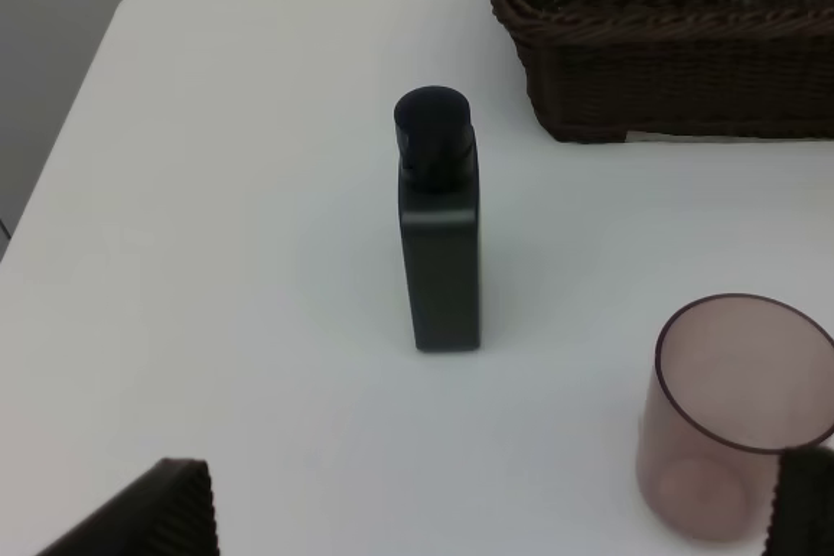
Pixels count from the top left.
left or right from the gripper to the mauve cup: Right
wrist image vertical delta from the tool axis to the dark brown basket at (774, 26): Up by 1.3 centimeters
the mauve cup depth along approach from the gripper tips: 20.2 centimeters
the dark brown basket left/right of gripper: Right
